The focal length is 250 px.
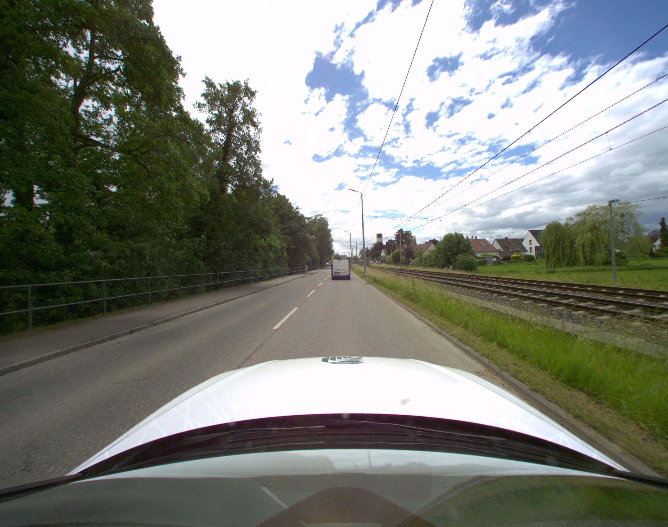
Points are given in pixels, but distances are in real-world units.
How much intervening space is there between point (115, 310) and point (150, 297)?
61.6 inches

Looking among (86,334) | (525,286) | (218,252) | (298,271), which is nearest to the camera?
(86,334)

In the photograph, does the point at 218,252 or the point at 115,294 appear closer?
the point at 115,294

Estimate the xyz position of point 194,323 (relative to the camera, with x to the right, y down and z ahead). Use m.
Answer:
(-4.13, 1.75, 7.18)

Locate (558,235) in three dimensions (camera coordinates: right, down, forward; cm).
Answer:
(4685, -563, 5334)

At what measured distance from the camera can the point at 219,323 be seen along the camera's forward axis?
6.85 m

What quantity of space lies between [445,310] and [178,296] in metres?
12.3

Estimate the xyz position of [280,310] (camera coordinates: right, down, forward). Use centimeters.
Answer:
(-202, 164, 858)

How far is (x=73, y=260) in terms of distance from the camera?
7.95 meters

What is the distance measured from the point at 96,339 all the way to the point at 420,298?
8.82 metres

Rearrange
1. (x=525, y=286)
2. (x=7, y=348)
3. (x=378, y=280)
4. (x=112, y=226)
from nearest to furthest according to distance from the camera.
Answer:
(x=7, y=348)
(x=112, y=226)
(x=525, y=286)
(x=378, y=280)

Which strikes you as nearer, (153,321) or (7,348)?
(7,348)

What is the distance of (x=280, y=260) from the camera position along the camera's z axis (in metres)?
33.0

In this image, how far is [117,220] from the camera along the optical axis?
12.0 metres

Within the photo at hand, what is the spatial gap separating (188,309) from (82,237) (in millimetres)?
5531

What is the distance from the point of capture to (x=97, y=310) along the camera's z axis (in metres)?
8.53

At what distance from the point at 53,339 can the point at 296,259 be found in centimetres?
4172

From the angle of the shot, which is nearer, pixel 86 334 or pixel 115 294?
pixel 86 334

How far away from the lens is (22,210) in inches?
299

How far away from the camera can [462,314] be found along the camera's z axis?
5869 mm

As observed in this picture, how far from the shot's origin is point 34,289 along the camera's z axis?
706 centimetres

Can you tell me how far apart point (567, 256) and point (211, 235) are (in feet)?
217

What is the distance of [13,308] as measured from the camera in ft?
22.4
